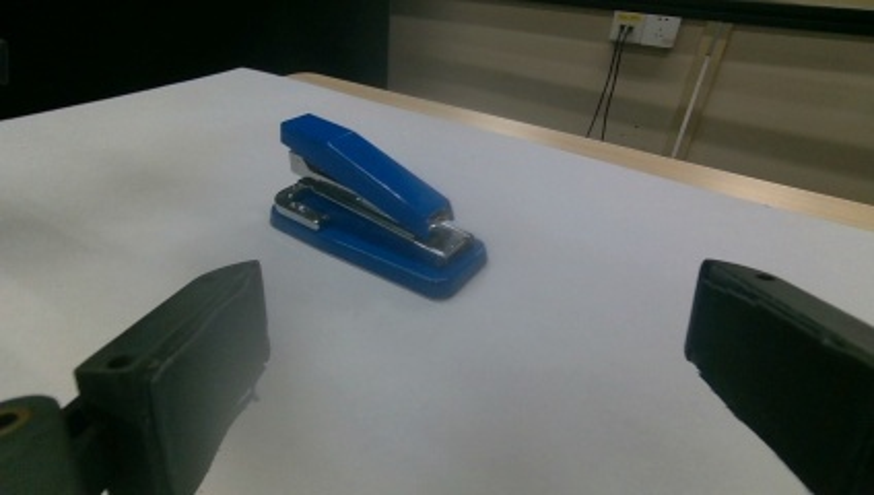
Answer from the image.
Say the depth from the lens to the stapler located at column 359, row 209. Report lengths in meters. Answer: 0.248 m.
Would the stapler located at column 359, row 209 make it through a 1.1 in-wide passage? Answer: No.
